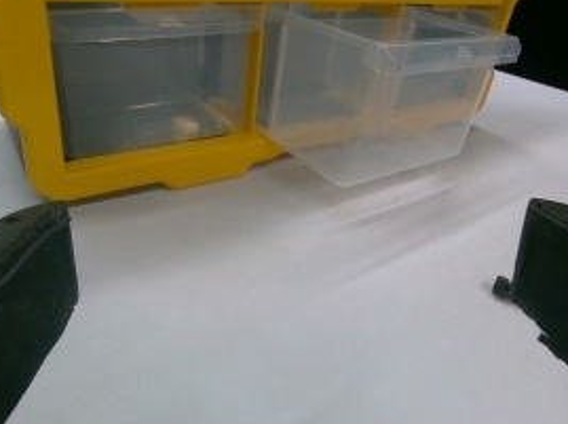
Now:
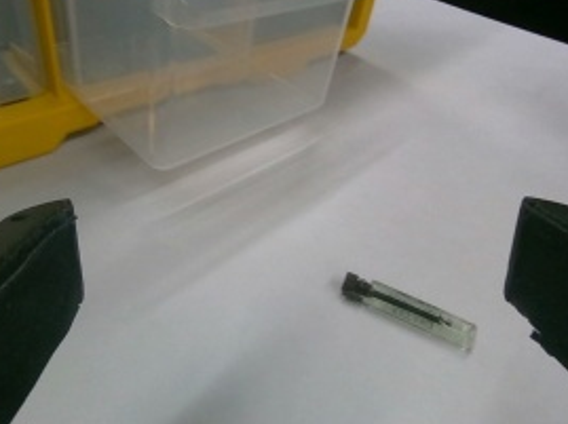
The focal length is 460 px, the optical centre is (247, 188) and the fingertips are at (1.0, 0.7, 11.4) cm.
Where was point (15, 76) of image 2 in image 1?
[216, 119]
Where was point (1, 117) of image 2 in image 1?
[213, 144]
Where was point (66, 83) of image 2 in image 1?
[258, 124]
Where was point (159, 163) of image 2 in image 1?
[341, 181]
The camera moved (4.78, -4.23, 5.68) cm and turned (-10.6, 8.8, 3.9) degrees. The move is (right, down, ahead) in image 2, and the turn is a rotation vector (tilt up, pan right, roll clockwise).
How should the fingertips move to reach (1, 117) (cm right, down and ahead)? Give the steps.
Same point in image 1: (213, 144)
Lens distortion: small
With the camera's turn undone = (213, 144) rotated by (10.6, -8.8, -3.9) degrees = (132, 58)
Shift in x = 132 − 1 = 131 px
Pixels from centre = 132 − 247 = -115 px
Depth = (focal length × move right − pixels from centre × move ahead) / shift = (460 × 4.78 − (-115) × 5.68) / 131 = (2198.8 − (-653.2)) / 131 = 2852 / 131 = 21.8 cm
Right of the camera = (x − centre x) × depth / focal length = (1 − 247) × 21.8 / 460 = -11.7 cm
Down from the camera = (y − centre y) × depth / focal length = (117 − 188) × 21.8 / 460 = -3.4 cm
Offset = (right, down, depth) − fingertips = (-11.7, -3.4, 21.8) − (1.0, 0.7, 11.4) = (-12.7, -4.1, 10.4) cm
Between the fingers? no
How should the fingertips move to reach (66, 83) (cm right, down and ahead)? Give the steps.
Same point in image 1: (258, 124)
Lens distortion: small
With the camera's turn undone = (258, 124) rotated by (10.6, -8.8, -3.9) degrees = (178, 35)
Shift in x = 178 − 66 = 112 px
Pixels from centre = 178 − 247 = -69 px
Depth = (focal length × move right − pixels from centre × move ahead) / shift = (460 × 4.78 − (-69) × 5.68) / 112 = (2198.8 − (-391.92)) / 112 = 2590.72 / 112 = 23.1 cm
Right of the camera = (x − centre x) × depth / focal length = (66 − 247) × 23.1 / 460 = -9.1 cm
Down from the camera = (y − centre y) × depth / focal length = (83 − 188) × 23.1 / 460 = -5.3 cm
Offset = (right, down, depth) − fingertips = (-9.1, -5.3, 23.1) − (1.0, 0.7, 11.4) = (-10.1, -6.0, 11.7) cm
Between the fingers? no
